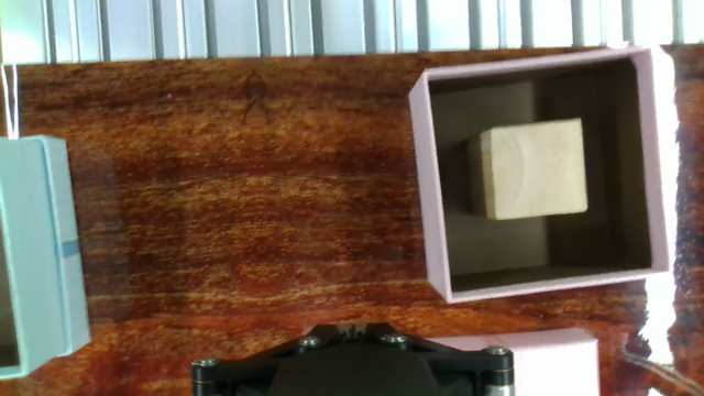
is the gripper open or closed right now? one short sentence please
the gripper looks open.
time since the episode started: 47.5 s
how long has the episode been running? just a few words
47.5 seconds so far
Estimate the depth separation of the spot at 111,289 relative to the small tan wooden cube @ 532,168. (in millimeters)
55
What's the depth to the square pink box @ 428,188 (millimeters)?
344
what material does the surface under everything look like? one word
wood
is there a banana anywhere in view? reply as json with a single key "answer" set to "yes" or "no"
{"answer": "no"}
